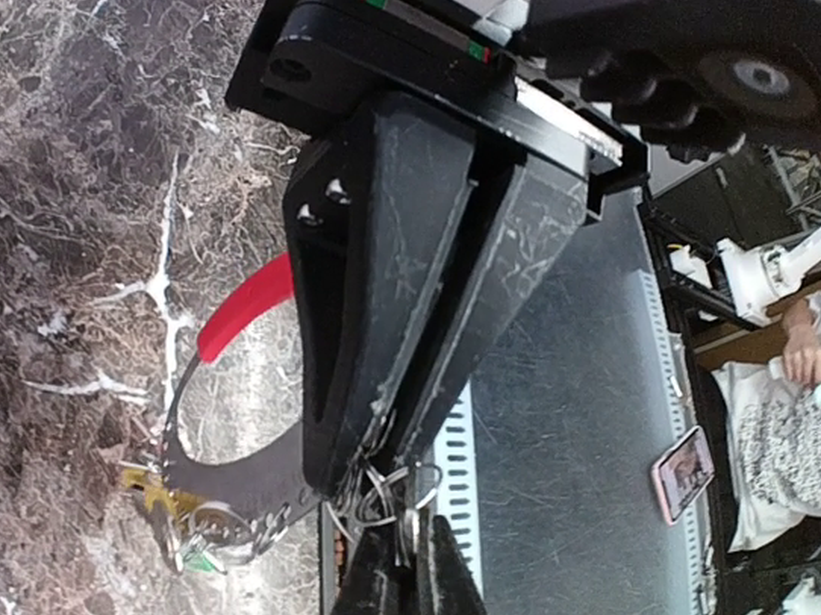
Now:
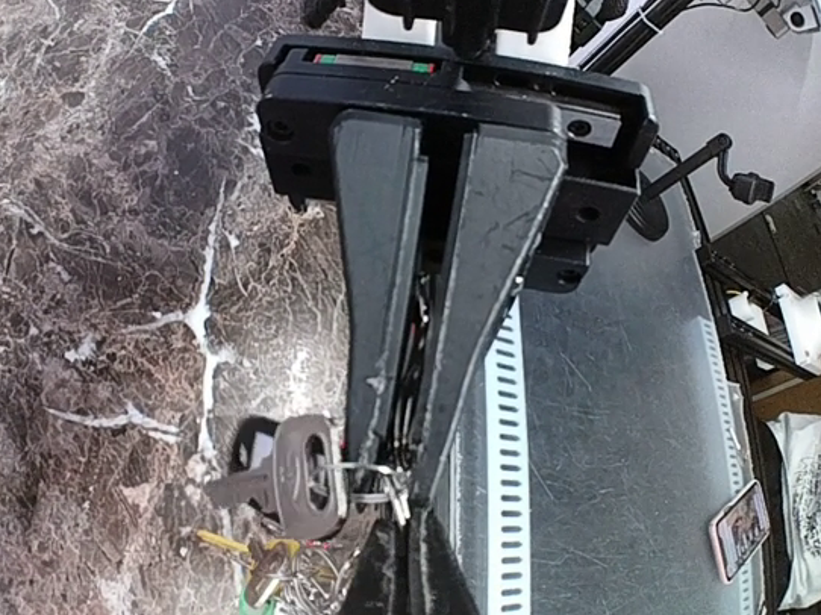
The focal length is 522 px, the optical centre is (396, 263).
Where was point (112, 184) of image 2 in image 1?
[72, 164]
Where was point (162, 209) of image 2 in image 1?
[120, 186]
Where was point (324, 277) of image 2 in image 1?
[273, 243]
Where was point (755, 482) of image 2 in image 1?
[697, 428]
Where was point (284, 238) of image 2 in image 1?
[234, 207]
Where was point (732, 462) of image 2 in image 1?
[673, 409]
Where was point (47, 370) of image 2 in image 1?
[23, 345]
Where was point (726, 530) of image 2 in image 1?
[668, 474]
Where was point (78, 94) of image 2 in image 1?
[34, 79]
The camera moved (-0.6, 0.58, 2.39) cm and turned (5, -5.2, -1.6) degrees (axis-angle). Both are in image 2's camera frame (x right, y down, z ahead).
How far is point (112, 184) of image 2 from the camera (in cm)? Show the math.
Same point in image 1: (72, 164)
Lens distortion: too large to triangulate
Estimated depth ≈ 28.5 cm
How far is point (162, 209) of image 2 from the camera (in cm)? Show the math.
Same point in image 1: (120, 186)
Lens distortion: too large to triangulate
Estimated depth ≈ 29.6 cm
